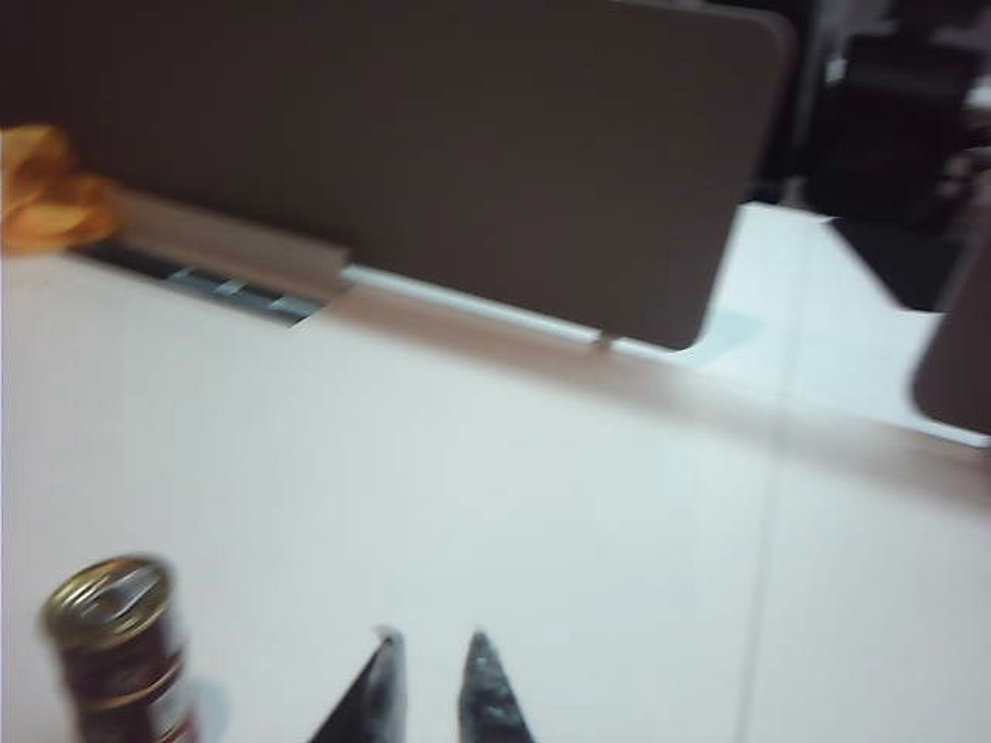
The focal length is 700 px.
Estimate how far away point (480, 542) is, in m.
0.521
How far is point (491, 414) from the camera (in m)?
0.664
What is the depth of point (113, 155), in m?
0.909
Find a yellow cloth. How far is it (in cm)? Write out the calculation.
Location: (56, 208)
Edges: (58, 128), (60, 247)
Apparent span = sqrt((60 - 58)^2 + (247 - 128)^2) = 119 px
Actual span ≈ 15.8 cm
Distance = focal length * actual span / apparent span = 700 * 15.8 / 119 = 92.9 cm
